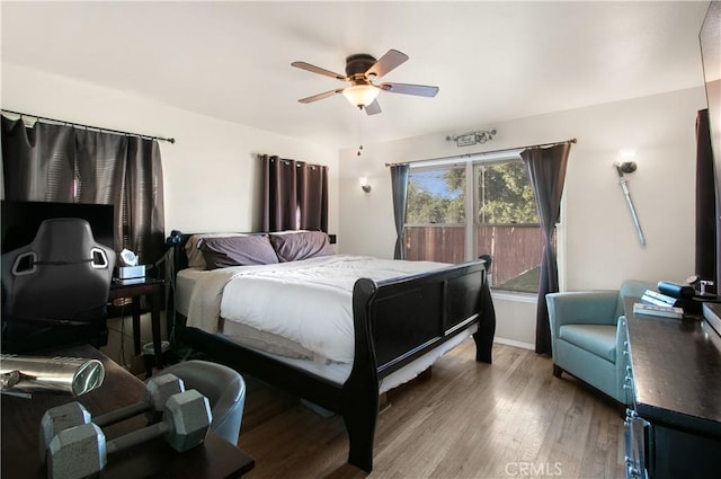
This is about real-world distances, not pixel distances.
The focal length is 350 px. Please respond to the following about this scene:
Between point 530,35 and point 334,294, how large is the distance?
1.93 metres

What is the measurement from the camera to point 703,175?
265 cm

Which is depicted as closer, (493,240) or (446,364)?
(446,364)

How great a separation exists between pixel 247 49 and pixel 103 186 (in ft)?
5.72

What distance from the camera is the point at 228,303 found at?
2557 millimetres

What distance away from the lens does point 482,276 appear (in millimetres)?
3215

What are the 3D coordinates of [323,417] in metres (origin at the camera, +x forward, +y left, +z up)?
(2.31, 0.24, -1.19)

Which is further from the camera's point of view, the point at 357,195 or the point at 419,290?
the point at 357,195

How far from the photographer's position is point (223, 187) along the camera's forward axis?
3814 millimetres

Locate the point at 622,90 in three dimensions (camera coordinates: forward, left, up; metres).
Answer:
(2.91, -2.20, 1.25)

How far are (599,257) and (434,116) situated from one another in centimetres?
211

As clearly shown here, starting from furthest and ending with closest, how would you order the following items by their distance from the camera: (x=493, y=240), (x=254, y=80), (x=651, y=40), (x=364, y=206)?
(x=364, y=206)
(x=493, y=240)
(x=254, y=80)
(x=651, y=40)

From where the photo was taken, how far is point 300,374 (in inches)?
82.7

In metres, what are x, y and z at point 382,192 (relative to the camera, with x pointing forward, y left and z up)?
(4.78, -0.30, 0.65)

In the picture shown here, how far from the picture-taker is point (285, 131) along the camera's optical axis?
423cm

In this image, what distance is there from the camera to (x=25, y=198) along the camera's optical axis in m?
2.47

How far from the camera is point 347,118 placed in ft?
12.3

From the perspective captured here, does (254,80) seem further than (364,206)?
No

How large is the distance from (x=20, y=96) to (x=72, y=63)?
48cm

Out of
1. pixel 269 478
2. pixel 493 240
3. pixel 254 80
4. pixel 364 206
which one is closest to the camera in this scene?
pixel 269 478

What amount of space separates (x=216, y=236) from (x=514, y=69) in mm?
2973

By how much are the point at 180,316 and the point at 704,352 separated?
3.45 metres

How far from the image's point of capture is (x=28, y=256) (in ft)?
6.38
